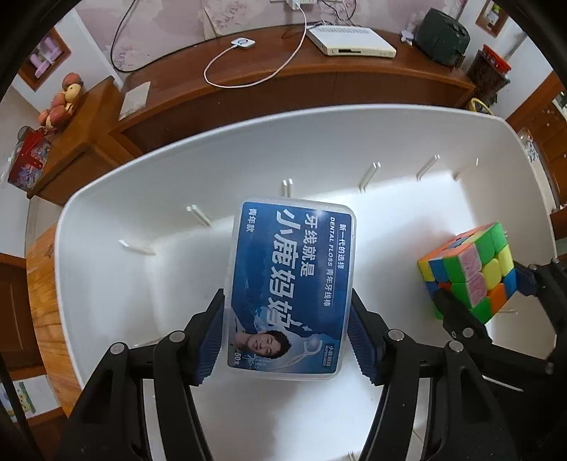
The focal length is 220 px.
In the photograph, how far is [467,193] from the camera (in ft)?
0.486

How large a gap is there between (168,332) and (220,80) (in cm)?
70.4

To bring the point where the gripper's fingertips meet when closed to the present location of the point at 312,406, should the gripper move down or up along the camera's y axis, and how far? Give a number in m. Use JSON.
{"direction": "down", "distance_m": 0.089}

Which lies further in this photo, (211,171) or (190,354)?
(211,171)

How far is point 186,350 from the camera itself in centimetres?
6.8

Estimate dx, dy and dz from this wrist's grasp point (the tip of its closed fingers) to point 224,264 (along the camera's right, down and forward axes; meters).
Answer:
(-0.041, -0.016, 0.013)

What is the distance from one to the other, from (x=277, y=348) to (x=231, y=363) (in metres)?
0.024

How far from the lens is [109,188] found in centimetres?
7.4

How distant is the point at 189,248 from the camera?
0.145m

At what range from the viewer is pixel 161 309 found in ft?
0.446

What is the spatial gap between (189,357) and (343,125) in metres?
0.111

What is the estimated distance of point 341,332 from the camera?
94mm

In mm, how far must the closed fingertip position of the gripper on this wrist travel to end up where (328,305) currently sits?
40

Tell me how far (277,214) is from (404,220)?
0.106 meters

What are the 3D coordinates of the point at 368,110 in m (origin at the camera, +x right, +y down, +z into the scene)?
(0.035, -0.052, 0.074)

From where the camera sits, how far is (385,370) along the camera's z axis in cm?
6.1

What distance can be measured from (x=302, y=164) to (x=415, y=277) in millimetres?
117

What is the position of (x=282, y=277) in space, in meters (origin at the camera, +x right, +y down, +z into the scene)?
(-0.001, 0.018, 0.098)

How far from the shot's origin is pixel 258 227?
3.97 inches

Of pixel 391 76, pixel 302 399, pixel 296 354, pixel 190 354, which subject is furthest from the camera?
pixel 391 76

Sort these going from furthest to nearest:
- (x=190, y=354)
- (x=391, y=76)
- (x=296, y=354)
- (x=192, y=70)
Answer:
(x=391, y=76) > (x=192, y=70) > (x=296, y=354) > (x=190, y=354)

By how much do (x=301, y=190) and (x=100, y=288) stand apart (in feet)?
0.447

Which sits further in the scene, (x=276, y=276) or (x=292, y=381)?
(x=292, y=381)

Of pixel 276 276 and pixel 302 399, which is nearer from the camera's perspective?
pixel 276 276

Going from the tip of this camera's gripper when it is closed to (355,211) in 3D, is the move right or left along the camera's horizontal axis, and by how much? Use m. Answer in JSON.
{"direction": "right", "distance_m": 0.052}

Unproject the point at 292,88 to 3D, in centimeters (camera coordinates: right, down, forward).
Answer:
(2.8, -52.9, 64.4)

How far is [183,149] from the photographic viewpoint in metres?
0.072
